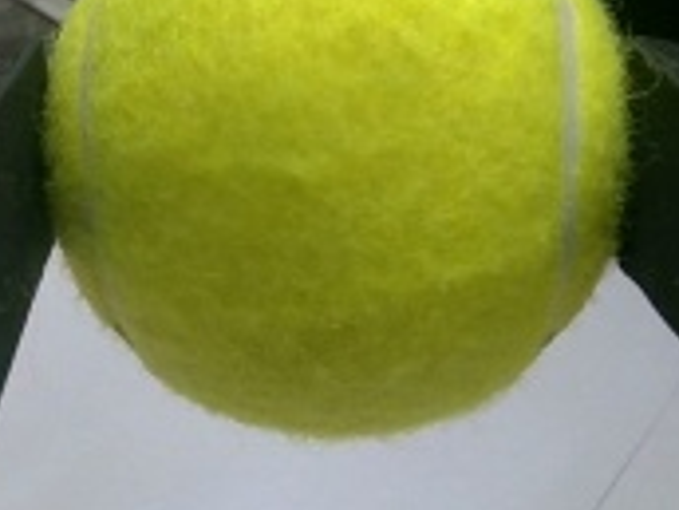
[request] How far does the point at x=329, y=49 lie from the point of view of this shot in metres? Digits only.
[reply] 0.076
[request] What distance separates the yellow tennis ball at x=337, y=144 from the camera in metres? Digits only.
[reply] 0.077
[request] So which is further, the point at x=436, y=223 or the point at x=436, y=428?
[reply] point at x=436, y=428
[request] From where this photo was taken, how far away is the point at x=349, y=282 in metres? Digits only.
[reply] 0.082
